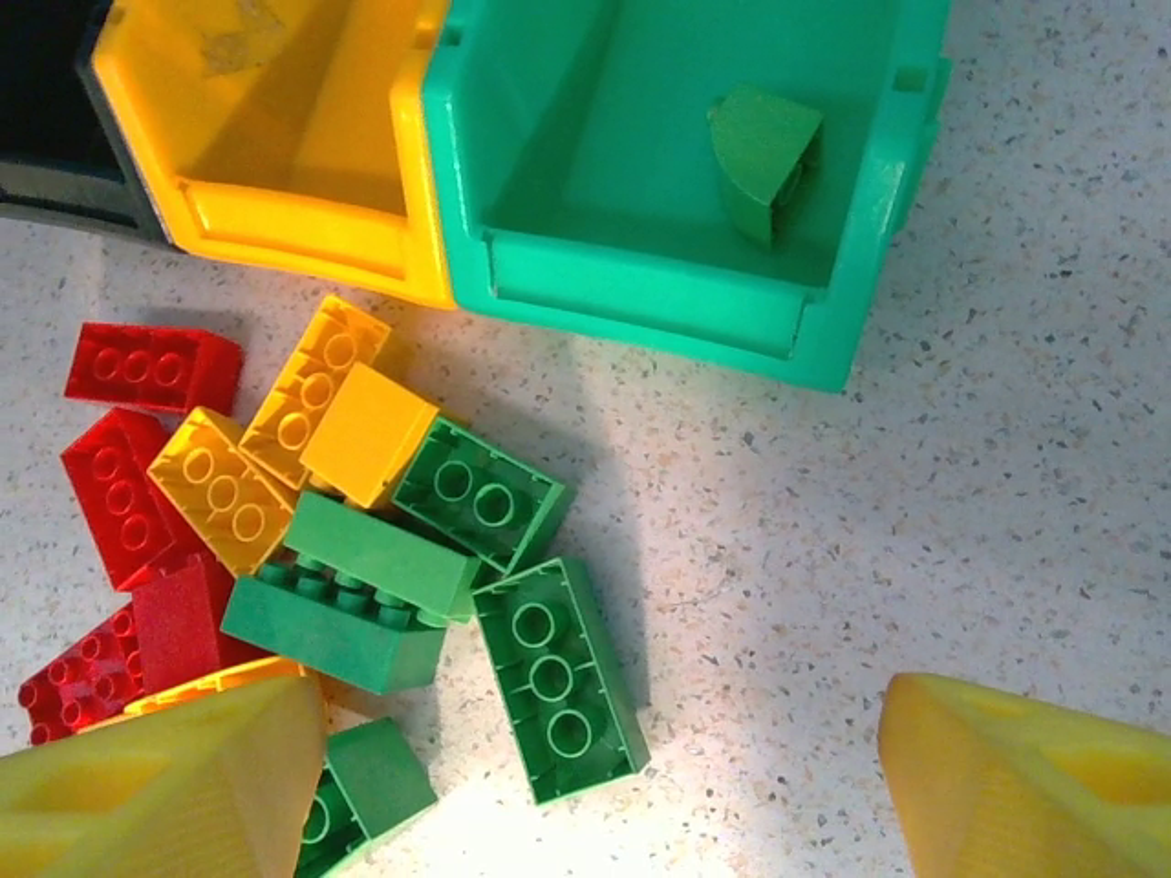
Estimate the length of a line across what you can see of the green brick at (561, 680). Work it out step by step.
Actual size ≈ 6.4 cm
Edge pixels: (526, 571), (595, 786)
Size in the image = √((595 - 526)² + (786 - 571)²) = 226 px
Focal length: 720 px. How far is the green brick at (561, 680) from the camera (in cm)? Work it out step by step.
Distance = focal length × actual size / size in the image = 720 × 6.4 / 226 = 20.4 cm
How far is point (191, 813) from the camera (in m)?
0.065
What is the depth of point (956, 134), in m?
0.223
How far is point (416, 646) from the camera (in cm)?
22.2
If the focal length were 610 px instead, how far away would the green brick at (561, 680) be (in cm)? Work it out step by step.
Distance = focal length × actual size / size in the image = 610 × 6.4 / 226 = 17.3 cm
